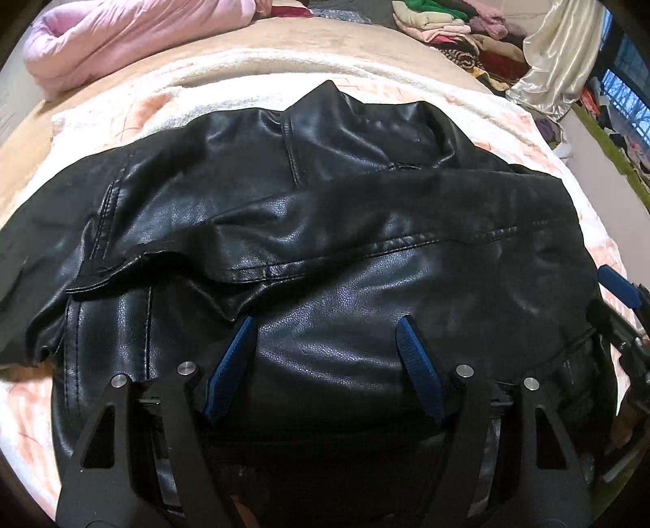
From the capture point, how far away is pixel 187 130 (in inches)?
5.86

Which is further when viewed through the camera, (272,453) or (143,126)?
(143,126)

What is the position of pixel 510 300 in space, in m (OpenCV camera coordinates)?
(0.132, 0.030, 0.140)

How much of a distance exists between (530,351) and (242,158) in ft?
0.805

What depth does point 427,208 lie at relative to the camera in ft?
0.483

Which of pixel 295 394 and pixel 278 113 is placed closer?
pixel 295 394

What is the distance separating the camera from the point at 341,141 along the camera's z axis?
16.8 centimetres

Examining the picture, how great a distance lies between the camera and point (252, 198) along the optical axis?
145 millimetres

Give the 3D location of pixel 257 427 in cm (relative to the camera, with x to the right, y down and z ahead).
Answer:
(-2.8, 7.1, 8.5)

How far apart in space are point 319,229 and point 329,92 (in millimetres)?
155

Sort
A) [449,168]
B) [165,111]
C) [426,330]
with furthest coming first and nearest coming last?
[165,111], [449,168], [426,330]

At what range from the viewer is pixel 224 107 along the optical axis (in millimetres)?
213

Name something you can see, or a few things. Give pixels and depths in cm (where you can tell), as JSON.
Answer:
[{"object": "shiny cream curtain", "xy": [555, 61]}, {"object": "glossy black leather jacket", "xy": [325, 251], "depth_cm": 12.0}, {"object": "dark window", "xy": [626, 80]}]

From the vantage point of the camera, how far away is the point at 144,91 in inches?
8.19

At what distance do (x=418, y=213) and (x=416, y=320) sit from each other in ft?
0.212

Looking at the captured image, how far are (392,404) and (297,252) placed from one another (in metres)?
0.085

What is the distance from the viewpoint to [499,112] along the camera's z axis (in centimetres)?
41.0

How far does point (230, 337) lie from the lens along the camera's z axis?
0.305ft
